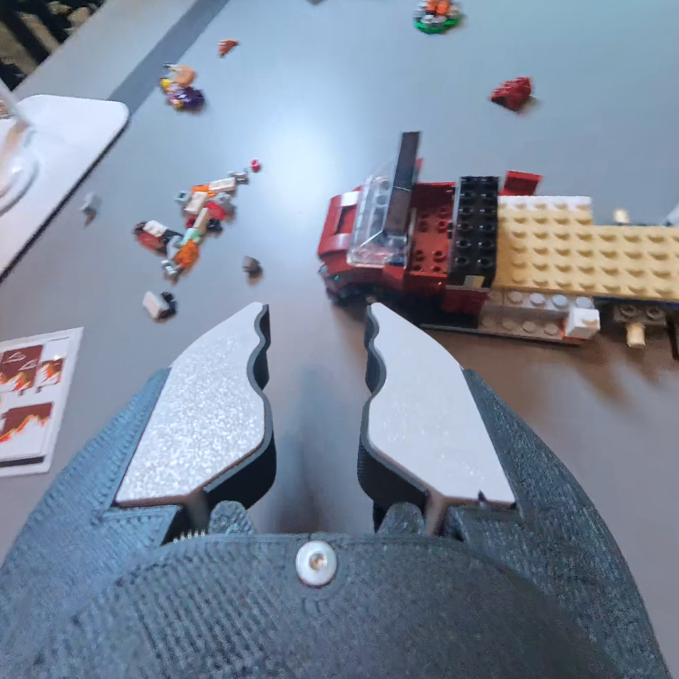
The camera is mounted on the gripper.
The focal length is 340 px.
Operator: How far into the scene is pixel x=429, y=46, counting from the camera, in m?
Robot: 0.244 m
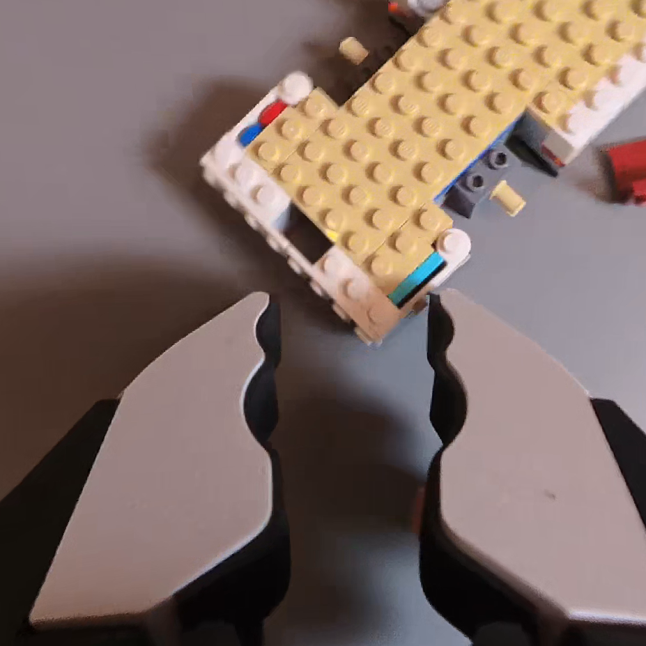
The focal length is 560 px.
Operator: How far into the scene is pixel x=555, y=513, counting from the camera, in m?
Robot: 0.071 m
